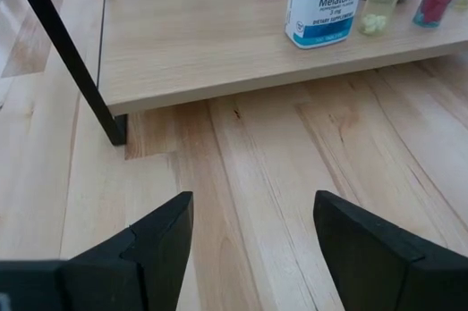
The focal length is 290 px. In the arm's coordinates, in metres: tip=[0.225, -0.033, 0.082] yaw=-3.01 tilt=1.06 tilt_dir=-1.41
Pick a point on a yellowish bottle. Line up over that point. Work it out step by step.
Yellowish bottle: pixel (369, 21)
Going straight down, the gripper lands at: (257, 281)
Offset right in the image ≈ 0.106 m
Offset up in the image ≈ 0.195 m
Image right, in the arm's axes = (cos(yaw), sin(yaw)) = (cos(-3.01), sin(-3.01)) = (-0.991, -0.131)
Image up, in the arm's axes = (-sin(yaw), cos(yaw)) = (0.131, -0.991)
Move = offset right * image right + offset up * image up = 0.106 * (-0.991, -0.131) + 0.195 * (0.131, -0.991) = (-0.080, -0.207) m
New position = tip + move = (0.225, -0.033) + (-0.080, -0.207) = (0.145, -0.240) m
Distance to move = sqrt((-0.080)^2 + (-0.207)^2) = 0.222 m
Lined up before the move (within 0.02 m)? 0.222 >= 0.02, so no
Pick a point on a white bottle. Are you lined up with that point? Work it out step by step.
White bottle: pixel (320, 11)
Going straight down, the gripper lands at: (257, 281)
Offset right in the image ≈ 0.055 m
Offset up in the image ≈ 0.165 m
Image right, in the arm's axes = (cos(yaw), sin(yaw)) = (cos(-3.01), sin(-3.01)) = (-0.991, -0.131)
Image up, in the arm's axes = (-sin(yaw), cos(yaw)) = (0.131, -0.991)
Move = offset right * image right + offset up * image up = 0.055 * (-0.991, -0.131) + 0.165 * (0.131, -0.991) = (-0.033, -0.171) m
New position = tip + move = (0.225, -0.033) + (-0.033, -0.171) = (0.192, -0.204) m
Distance to move = sqrt((-0.033)^2 + (-0.171)^2) = 0.174 m
Lined up (within 0.02 m)? 0.174 >= 0.02, so no
